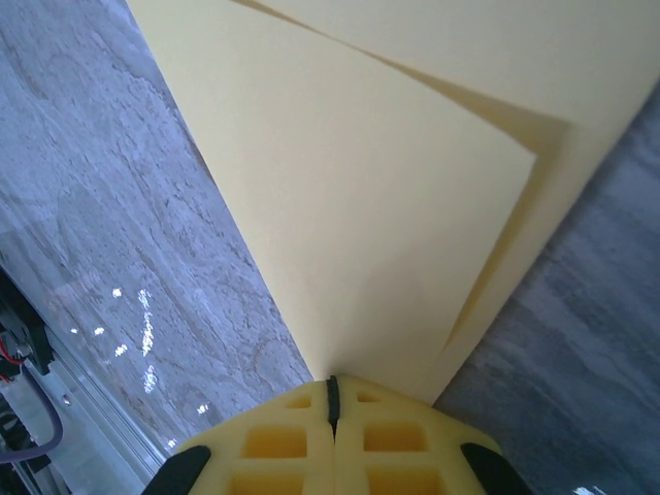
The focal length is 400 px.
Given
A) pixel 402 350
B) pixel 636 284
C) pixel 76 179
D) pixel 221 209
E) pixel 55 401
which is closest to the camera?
pixel 636 284

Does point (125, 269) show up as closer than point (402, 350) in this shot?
No

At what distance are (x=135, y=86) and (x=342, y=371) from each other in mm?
85

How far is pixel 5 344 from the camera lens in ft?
1.096

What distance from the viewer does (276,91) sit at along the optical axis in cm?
7.1

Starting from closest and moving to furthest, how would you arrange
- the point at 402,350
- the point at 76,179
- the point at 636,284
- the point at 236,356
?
the point at 636,284, the point at 402,350, the point at 236,356, the point at 76,179

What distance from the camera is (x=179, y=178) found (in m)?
0.102

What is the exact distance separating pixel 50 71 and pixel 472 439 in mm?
152

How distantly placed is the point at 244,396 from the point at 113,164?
82 mm

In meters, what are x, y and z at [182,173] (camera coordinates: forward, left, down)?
(0.101, 0.037, -0.019)

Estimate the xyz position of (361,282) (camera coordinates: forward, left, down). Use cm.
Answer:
(7.6, -0.6, 0.6)

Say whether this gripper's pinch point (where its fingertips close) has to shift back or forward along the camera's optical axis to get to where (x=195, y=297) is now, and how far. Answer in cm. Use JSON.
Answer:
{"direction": "forward", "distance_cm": 2.9}

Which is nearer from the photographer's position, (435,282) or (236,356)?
(435,282)

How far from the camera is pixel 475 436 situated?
0.064 m

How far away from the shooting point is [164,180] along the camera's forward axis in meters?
0.107

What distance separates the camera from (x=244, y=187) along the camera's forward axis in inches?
3.42

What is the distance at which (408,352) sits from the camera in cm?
7.5

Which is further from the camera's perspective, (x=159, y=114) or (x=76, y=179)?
(x=76, y=179)

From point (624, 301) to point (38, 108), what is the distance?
176mm

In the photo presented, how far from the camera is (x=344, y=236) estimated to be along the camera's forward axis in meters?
0.074

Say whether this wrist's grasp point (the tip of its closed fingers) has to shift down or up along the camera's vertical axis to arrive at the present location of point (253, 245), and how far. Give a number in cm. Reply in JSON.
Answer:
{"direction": "up", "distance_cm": 3.6}

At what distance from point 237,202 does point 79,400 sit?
0.304 meters

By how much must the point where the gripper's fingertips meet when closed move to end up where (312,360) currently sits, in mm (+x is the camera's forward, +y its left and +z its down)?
(3, 5, -9)

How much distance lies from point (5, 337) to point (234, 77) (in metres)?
0.372

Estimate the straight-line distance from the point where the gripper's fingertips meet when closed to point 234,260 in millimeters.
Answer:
42

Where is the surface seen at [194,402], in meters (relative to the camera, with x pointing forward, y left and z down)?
(0.158, 0.054, 0.061)

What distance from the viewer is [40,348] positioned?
297mm
